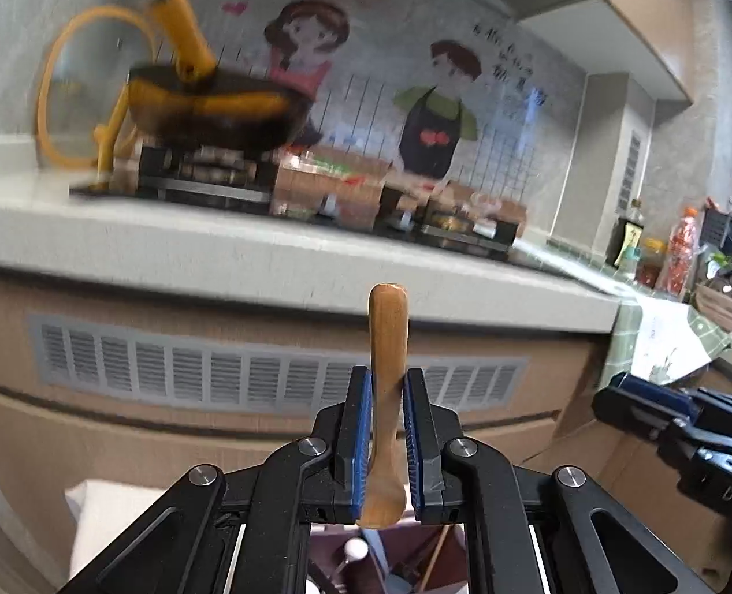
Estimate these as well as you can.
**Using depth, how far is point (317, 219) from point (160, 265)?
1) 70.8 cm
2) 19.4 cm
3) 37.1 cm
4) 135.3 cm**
2

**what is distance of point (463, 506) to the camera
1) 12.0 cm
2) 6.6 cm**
2

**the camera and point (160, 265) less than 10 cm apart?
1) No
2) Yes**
1

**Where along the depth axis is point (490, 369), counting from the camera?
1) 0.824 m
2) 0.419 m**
2

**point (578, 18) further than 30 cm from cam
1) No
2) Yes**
2

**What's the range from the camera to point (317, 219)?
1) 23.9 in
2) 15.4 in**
2

